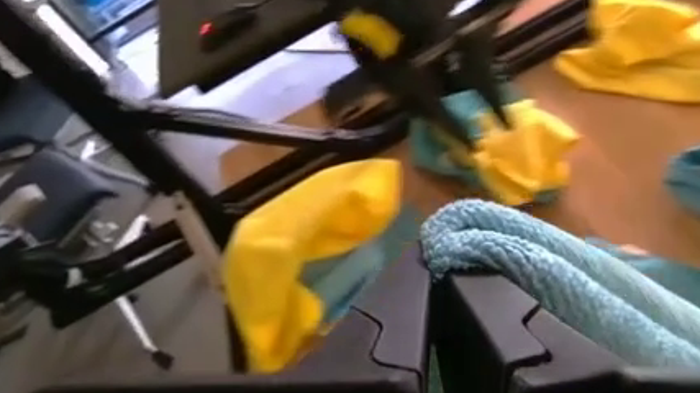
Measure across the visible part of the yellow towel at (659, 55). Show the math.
Physical size ≈ 11.7 cm
Edges: (642, 96), (681, 4)
Size in pixels = √((681 - 642)² + (96 - 4)²) = 100 px
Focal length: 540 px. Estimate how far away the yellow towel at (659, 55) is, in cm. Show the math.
Depth = focal length · physical size / size in pixels = 540 · 11.7 / 100 = 63.2 cm
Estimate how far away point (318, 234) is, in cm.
55.7
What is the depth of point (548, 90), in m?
0.695
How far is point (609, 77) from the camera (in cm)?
65.8
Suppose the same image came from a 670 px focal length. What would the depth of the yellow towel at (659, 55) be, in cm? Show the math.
Depth = focal length · physical size / size in pixels = 670 · 11.7 / 100 = 78.4 cm
